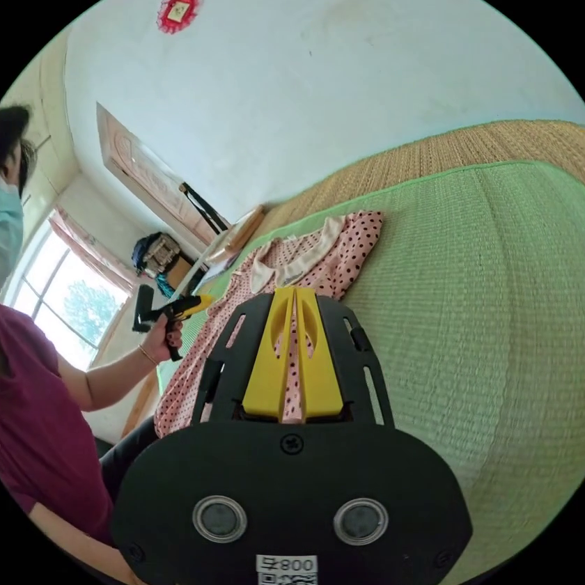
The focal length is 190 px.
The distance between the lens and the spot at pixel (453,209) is twenty-four centimetres.
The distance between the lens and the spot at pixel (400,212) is thirty-three centimetres.
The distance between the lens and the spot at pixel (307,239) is fifty-four centimetres.
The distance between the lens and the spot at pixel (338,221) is forty-four centimetres.
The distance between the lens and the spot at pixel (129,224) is two hundred seventy-nine centimetres.
